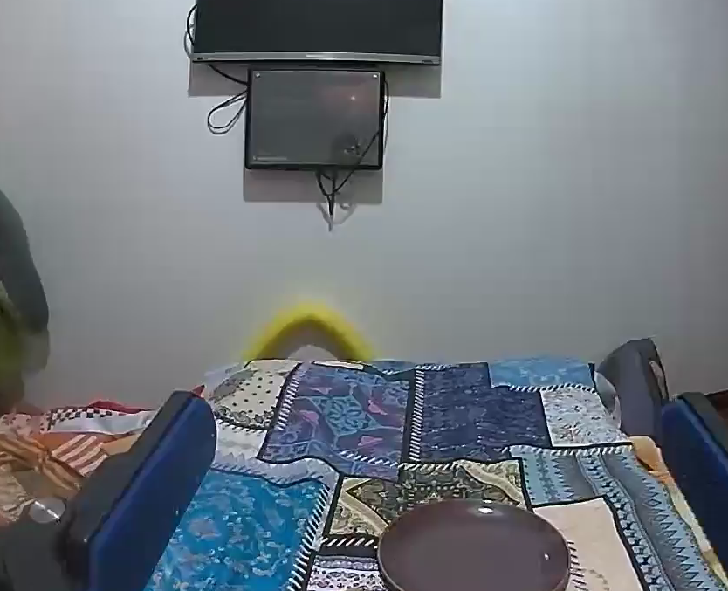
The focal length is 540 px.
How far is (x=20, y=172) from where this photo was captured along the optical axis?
146.8 centimetres

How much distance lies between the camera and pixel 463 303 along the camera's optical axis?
5.528 feet

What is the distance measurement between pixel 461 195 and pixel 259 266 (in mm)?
653

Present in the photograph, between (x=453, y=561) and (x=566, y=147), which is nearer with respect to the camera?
(x=453, y=561)

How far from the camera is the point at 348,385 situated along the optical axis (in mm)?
892

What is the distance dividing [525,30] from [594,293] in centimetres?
91.7

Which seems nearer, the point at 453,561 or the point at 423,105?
the point at 453,561

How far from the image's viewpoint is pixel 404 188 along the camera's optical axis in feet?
5.22

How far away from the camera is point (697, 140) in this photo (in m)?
1.62

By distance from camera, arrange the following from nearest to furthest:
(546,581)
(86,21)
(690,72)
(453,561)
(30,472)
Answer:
1. (546,581)
2. (453,561)
3. (30,472)
4. (86,21)
5. (690,72)

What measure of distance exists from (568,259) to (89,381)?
166.3 centimetres

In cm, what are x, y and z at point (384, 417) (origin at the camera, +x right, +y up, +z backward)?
(2.9, -19.1, -82.6)

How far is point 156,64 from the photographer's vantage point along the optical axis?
1447 millimetres

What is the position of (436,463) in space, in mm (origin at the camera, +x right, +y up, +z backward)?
(95, -234, -719)

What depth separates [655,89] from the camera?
157.0cm

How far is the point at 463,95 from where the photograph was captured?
1.54 m

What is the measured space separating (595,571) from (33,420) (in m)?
1.11

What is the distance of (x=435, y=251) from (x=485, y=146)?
1.193 ft

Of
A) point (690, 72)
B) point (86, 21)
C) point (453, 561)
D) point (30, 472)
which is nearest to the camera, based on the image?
point (453, 561)

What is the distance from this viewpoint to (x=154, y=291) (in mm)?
1595

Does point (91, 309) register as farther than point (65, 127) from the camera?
Yes

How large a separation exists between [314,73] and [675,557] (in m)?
1.41

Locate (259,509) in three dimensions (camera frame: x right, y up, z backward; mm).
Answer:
(-125, -247, -580)
